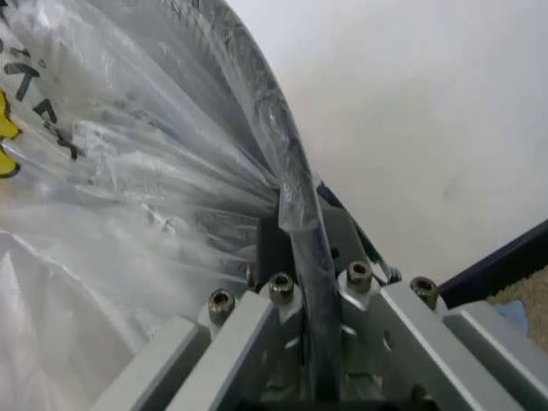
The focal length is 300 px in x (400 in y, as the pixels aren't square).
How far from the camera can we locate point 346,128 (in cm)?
36.2

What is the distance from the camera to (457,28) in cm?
32.4

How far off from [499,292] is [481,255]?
5.3 centimetres

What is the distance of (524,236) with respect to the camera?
0.41 m

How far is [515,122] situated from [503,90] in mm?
36

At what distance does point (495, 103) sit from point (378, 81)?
140 millimetres

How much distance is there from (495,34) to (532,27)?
0.123ft

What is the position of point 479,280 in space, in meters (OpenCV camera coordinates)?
(0.295, 0.081, 0.428)

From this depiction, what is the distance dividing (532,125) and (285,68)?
30.0 cm

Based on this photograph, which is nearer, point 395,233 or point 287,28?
point 287,28

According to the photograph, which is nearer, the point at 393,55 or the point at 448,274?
the point at 393,55

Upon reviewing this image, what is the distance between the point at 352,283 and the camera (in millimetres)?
93

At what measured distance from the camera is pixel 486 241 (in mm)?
411

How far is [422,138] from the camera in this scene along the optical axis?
36.5 cm

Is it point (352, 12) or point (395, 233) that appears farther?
point (395, 233)

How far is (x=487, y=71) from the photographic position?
0.34m

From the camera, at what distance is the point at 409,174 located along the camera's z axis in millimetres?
381

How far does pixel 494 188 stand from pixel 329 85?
241mm

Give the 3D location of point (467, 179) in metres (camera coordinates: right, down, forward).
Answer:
(0.247, -0.025, 0.381)

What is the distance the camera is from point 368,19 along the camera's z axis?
32.3cm

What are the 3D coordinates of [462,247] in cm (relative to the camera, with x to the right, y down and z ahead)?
(26.1, 4.3, 41.4)
